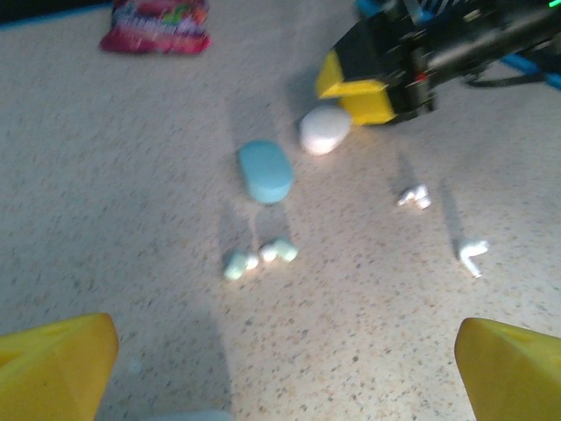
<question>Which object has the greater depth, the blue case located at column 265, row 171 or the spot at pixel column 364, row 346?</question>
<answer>The blue case located at column 265, row 171</answer>
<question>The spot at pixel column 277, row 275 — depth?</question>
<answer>10.0 inches</answer>
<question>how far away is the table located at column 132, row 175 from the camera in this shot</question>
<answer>11.4 inches</answer>
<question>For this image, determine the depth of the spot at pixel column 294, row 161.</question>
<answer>13.0 inches</answer>
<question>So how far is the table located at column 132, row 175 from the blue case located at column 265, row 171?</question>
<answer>4.5 inches</answer>
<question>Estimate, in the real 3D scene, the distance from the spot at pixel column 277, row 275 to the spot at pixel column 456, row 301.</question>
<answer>5.5 inches</answer>
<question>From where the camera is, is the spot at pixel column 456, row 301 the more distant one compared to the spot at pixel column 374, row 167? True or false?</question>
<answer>False</answer>
